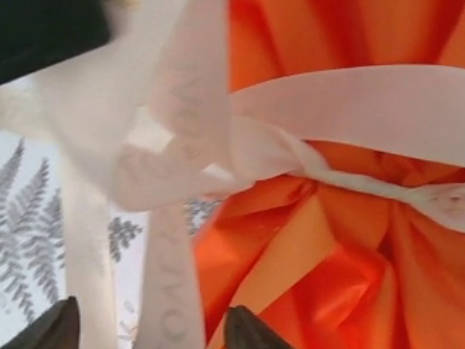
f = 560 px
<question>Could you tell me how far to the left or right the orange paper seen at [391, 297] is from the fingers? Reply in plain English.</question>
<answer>About 72 mm right.</answer>
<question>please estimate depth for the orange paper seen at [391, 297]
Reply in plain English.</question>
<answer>Looks like 167 mm.</answer>
